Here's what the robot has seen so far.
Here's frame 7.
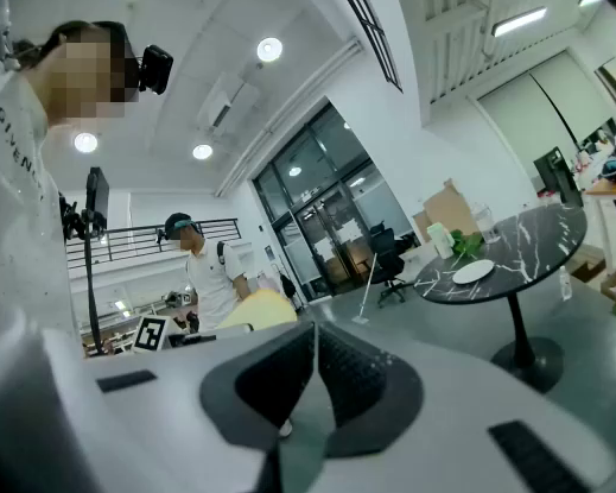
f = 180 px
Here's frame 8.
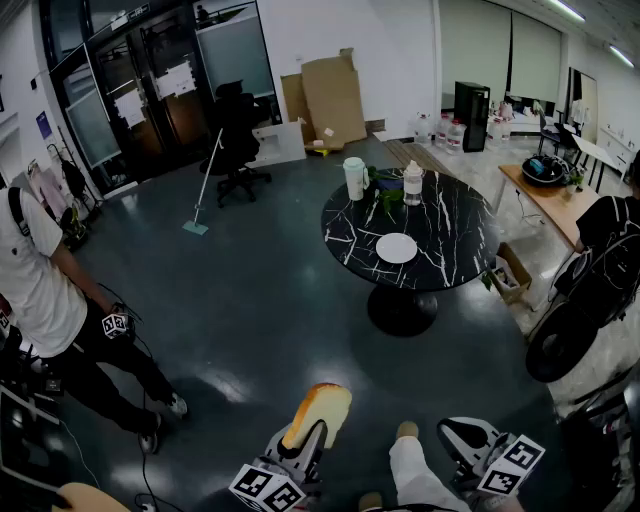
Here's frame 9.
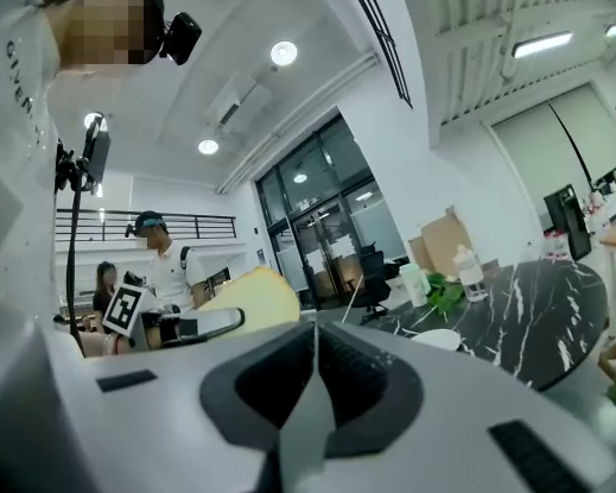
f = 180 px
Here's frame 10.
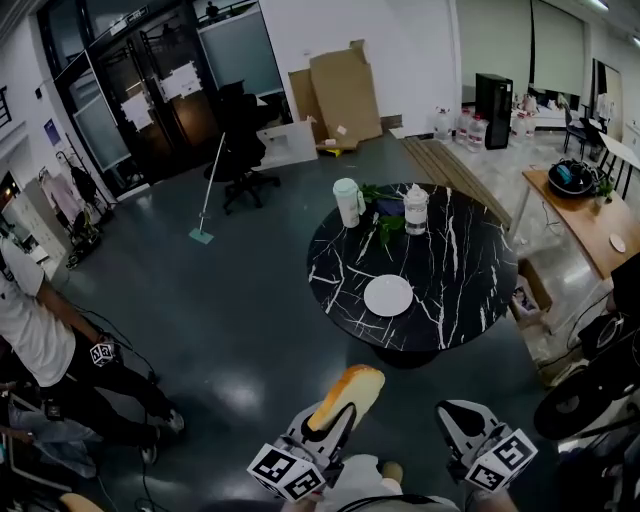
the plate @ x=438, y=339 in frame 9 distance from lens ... 0.40m
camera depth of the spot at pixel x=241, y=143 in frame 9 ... 4.81m
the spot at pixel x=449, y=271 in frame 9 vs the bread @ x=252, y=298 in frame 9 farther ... The spot at pixel x=449, y=271 in frame 9
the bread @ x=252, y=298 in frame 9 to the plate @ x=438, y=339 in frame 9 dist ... 0.50m
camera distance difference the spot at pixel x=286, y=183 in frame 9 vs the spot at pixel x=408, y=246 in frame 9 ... 2.04m
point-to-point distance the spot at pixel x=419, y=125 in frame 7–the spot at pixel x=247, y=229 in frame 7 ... 5.52m
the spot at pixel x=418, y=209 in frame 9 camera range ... 2.91m
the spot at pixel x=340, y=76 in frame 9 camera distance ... 3.03m
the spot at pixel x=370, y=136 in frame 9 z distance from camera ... 3.25m
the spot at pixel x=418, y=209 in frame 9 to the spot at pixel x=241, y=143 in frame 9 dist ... 5.16m
